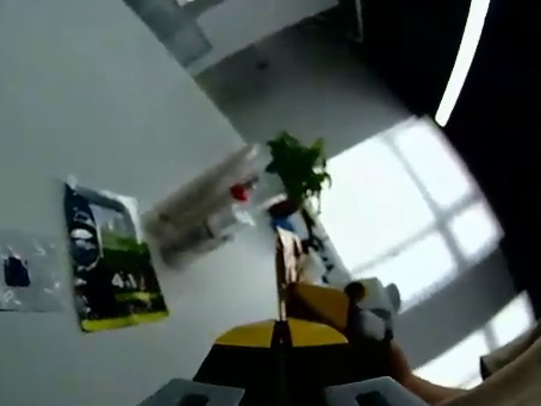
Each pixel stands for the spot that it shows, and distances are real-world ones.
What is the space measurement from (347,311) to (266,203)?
40.28 inches

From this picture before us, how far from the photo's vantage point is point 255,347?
0.083 metres

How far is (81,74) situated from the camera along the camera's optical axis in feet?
0.937

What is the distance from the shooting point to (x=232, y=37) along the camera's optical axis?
2322 millimetres

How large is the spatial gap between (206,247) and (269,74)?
315.1 cm

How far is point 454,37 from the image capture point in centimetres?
161.3

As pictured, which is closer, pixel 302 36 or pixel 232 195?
pixel 232 195

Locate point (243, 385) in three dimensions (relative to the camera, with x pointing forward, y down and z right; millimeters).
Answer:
(61, 55, -8)

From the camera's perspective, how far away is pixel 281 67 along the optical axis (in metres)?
2.960

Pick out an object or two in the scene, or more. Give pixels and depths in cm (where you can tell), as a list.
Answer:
- red cap (242,193): 33.8 cm
- potted green plant (298,167): 112.2 cm
- white table (11,99)
- small clear sachet (23,273)

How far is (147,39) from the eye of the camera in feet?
2.291

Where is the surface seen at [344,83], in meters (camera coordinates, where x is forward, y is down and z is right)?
(2.746, -1.454, 0.897)

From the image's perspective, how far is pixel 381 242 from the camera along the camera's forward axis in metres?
2.289

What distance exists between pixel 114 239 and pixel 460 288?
9.143 ft

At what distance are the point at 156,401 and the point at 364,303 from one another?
0.235 m

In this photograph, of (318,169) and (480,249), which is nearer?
(318,169)

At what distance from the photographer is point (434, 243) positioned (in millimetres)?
2122

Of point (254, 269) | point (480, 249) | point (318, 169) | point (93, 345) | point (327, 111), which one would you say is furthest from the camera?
point (327, 111)
